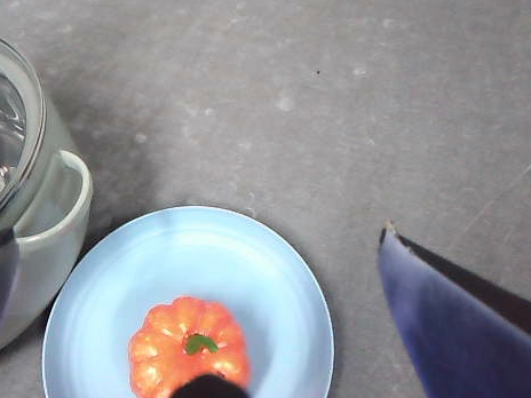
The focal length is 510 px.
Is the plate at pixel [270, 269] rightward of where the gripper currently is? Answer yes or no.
Yes.
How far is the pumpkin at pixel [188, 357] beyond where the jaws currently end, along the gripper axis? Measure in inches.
5.1 inches.
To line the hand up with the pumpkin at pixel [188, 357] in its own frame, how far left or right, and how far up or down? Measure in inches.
0.3 inches left, 6.4 inches down.
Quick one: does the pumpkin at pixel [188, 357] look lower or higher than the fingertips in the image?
Lower.
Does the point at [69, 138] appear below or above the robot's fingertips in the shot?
Above.
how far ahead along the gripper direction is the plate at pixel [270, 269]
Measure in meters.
0.218 meters.
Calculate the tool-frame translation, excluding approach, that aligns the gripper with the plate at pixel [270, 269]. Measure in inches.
2.1 inches right, 6.4 inches down.
